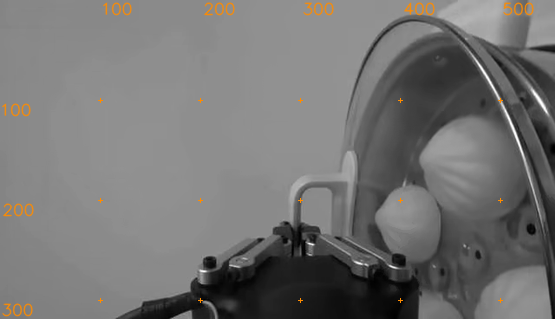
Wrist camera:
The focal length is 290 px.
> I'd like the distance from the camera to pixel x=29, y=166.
Around 55.1 cm.
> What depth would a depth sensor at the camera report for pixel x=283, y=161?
Around 55.2 cm.
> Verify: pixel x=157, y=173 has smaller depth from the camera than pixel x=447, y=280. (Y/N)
N.
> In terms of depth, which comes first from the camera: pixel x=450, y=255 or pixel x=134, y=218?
Pixel x=450, y=255.
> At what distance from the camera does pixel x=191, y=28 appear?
Around 50.5 cm.
